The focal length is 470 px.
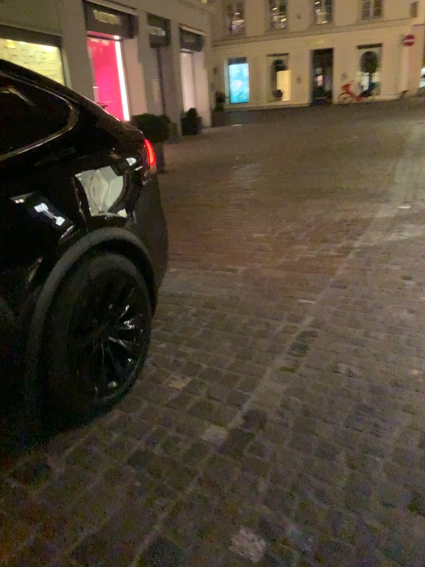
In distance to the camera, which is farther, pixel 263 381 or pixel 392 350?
pixel 392 350

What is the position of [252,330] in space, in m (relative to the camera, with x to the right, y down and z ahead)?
(0.24, 0.31, 2.77)

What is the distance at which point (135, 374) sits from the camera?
91.7 inches

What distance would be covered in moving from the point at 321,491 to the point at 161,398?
2.82 feet

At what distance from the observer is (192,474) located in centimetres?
177

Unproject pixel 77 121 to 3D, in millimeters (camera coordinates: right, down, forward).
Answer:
(-609, -705, 2139)

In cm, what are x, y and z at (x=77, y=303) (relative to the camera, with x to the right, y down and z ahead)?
(-52, 10, 184)

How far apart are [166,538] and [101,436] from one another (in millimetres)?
592

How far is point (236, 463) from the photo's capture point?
5.94 feet

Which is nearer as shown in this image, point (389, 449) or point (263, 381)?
point (389, 449)

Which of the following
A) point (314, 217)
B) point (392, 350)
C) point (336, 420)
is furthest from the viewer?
point (314, 217)

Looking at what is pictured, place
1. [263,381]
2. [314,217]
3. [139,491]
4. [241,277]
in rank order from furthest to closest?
1. [314,217]
2. [241,277]
3. [263,381]
4. [139,491]

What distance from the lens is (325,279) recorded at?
133 inches

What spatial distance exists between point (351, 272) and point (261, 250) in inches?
33.5

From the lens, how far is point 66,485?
1765 millimetres

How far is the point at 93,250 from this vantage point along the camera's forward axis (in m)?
1.90

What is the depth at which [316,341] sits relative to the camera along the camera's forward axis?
2607 millimetres

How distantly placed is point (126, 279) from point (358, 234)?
2.76 m

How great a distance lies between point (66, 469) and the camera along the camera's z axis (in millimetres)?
1830

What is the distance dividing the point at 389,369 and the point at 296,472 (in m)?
0.83

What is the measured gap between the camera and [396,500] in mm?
1608

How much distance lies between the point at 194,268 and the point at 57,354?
210 centimetres

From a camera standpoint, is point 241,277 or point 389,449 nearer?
point 389,449
